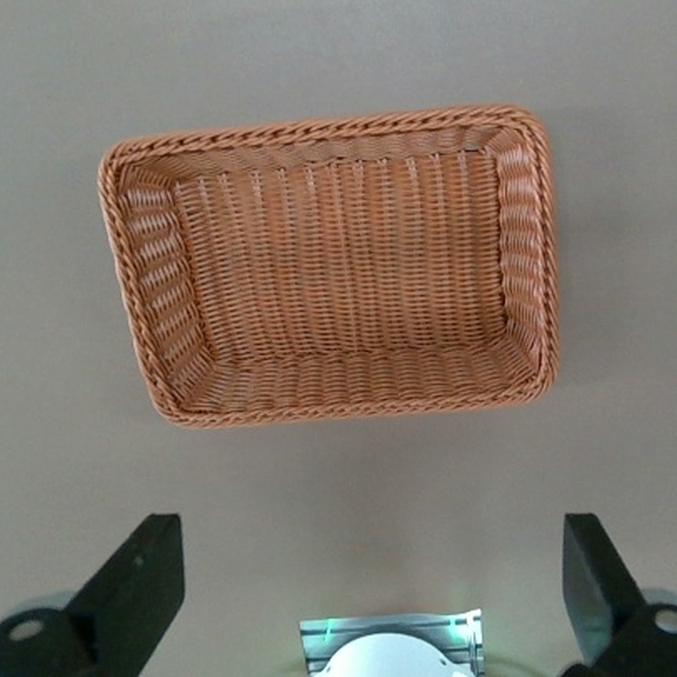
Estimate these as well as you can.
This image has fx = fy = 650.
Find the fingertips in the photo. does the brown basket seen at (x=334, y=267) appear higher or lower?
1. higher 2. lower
1.
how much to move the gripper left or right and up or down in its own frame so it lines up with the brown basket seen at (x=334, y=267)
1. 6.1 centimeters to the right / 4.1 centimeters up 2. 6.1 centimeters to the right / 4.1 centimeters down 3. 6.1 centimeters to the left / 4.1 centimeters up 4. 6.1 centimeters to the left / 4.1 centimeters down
3.
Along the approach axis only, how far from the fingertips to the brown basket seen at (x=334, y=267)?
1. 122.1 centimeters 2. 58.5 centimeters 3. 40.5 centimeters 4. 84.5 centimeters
3.
